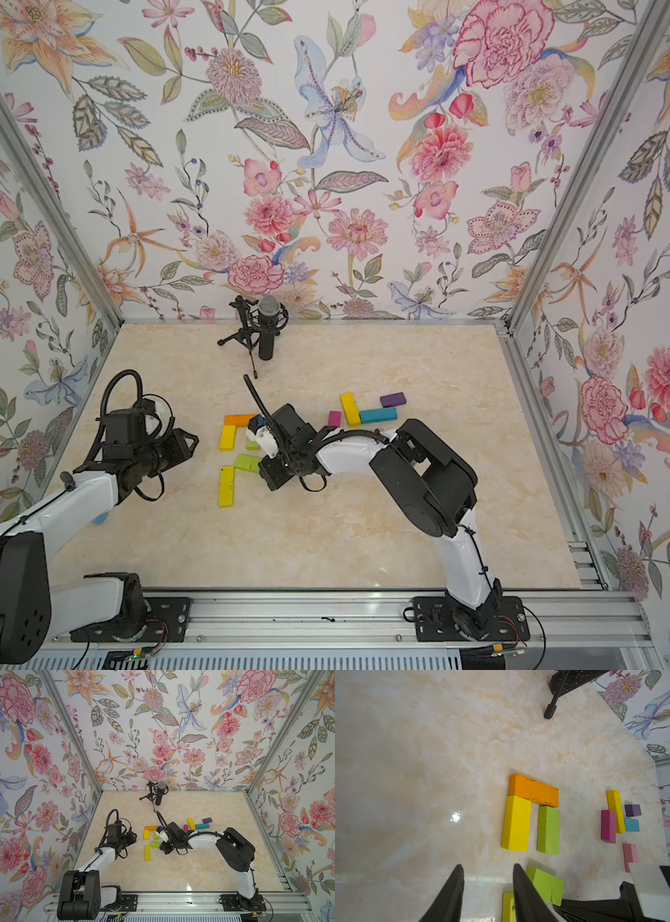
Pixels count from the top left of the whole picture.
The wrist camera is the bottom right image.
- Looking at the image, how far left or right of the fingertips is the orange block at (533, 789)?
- Right: 6.0 cm
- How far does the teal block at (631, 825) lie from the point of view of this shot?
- Around 34.5 cm
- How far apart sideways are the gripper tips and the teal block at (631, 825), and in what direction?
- Right: 35.1 cm
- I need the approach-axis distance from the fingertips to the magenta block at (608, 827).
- Around 16.6 cm
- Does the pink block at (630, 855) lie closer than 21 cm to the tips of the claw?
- No
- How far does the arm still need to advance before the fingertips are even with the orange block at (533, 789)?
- Around 11.0 cm
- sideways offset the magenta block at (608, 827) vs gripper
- Right: 24.4 cm
